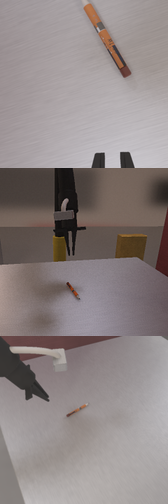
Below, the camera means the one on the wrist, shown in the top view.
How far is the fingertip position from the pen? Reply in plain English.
From the fingertips, the distance to the pen comes to 11.5 cm.
